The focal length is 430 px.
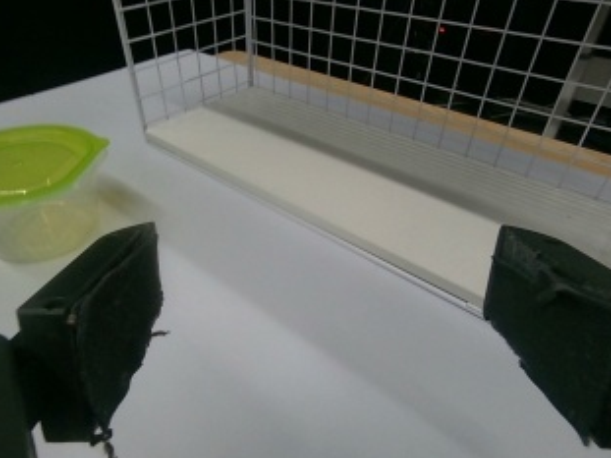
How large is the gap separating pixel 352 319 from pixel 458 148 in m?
0.23

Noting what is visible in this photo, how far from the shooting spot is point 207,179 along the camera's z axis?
37.3 cm

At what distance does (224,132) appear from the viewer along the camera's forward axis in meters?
0.41

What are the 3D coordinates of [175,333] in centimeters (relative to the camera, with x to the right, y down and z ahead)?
(-7.6, 6.1, 24.4)

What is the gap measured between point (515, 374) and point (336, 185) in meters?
0.18

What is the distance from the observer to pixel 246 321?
25.4cm

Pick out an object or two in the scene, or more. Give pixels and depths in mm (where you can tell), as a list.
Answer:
- lime-green lid [20,181]: 257 mm
- white wire rack [413,113]

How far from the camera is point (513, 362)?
240 mm

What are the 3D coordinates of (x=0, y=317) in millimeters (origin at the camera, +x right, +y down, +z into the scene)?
(-184, 54, 246)

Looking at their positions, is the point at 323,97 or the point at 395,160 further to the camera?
the point at 323,97

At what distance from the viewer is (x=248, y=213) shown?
337 millimetres

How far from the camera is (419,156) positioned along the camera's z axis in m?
0.39

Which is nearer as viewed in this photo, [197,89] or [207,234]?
[207,234]

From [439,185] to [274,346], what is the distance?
19.6 centimetres

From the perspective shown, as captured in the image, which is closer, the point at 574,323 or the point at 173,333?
the point at 574,323

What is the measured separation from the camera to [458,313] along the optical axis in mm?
266

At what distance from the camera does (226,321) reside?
0.830ft

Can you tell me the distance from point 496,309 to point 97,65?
76.5 centimetres
